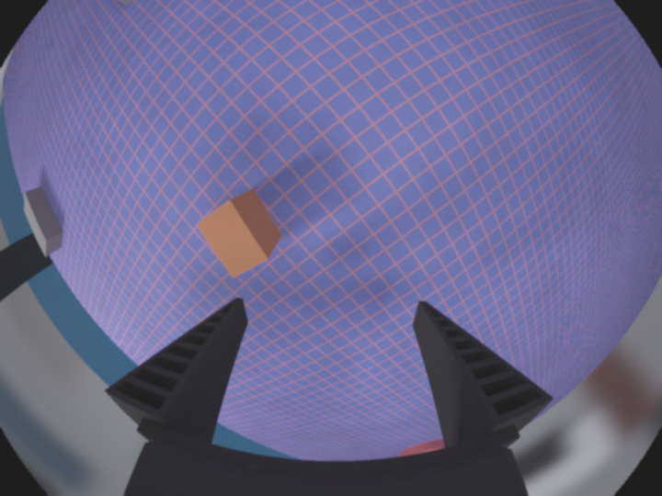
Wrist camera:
1. how far is it the block at x=241, y=232 to point x=409, y=78
(in millimeters) Answer in JSON.
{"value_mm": 121}
2. how far is it point x=311, y=93 to point x=383, y=153
(in millimeters) Answer in JSON.
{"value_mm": 52}
3. how far is it point x=477, y=244 to point x=340, y=445
(in millimeters) Answer in JSON.
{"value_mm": 338}
4. how far is it point x=318, y=4 to point x=348, y=281
(in millimeters) Answer in JSON.
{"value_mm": 176}
